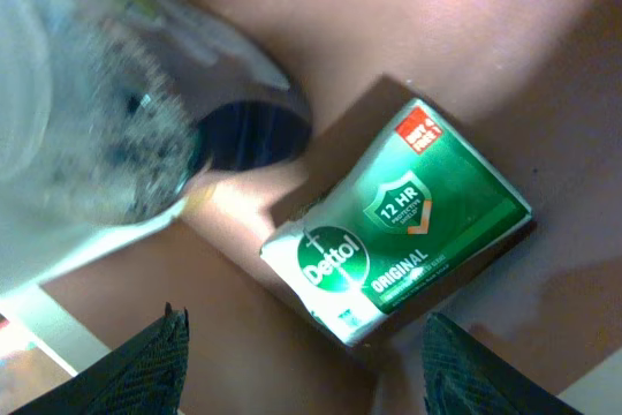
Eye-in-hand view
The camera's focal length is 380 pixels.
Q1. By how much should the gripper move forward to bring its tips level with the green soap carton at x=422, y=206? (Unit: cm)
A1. 3.9 cm.

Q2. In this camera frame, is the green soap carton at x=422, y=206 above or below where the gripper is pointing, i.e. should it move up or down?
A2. Up.

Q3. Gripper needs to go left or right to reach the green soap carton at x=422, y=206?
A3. Right.

